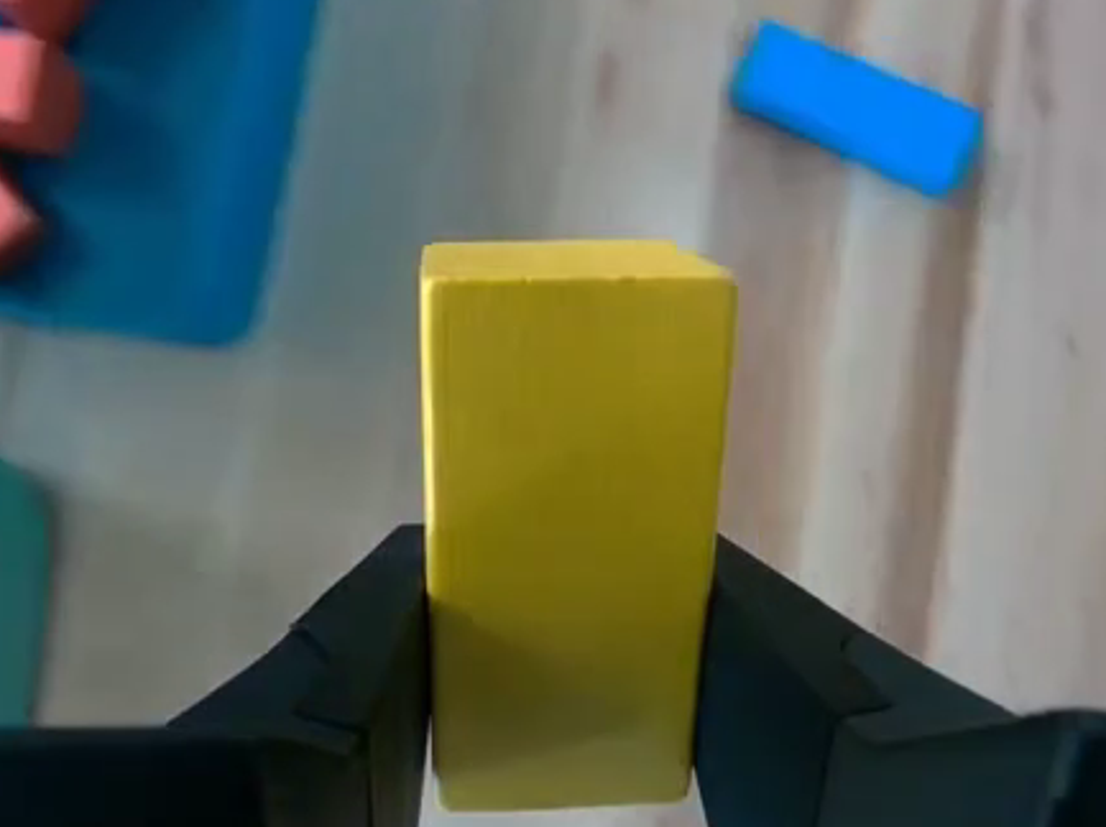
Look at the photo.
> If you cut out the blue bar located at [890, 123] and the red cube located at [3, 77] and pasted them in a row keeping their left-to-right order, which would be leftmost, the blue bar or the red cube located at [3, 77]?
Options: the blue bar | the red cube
the red cube
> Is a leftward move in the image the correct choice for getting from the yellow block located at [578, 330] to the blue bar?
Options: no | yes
no
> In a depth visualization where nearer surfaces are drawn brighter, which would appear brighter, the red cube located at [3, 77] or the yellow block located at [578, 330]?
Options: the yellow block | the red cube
the yellow block
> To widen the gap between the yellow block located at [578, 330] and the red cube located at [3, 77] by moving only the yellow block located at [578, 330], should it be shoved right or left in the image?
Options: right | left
right
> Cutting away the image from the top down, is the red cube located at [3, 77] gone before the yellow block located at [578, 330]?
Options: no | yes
yes
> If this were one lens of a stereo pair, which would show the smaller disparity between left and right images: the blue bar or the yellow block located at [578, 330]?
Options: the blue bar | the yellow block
the blue bar
